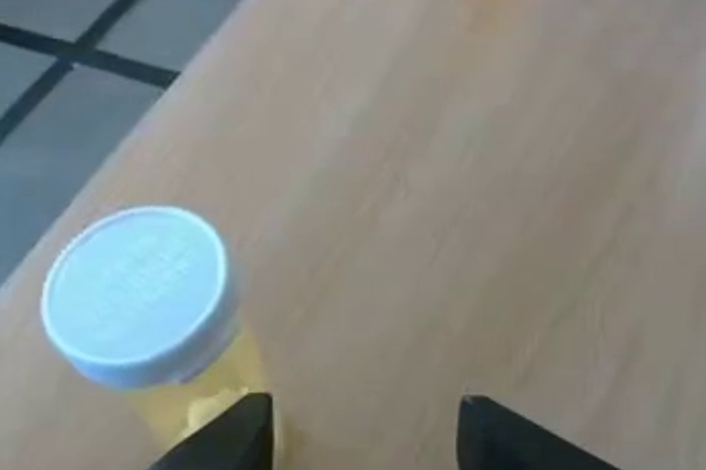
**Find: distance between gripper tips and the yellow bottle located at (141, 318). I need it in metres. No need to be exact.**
That's about 0.04 m.

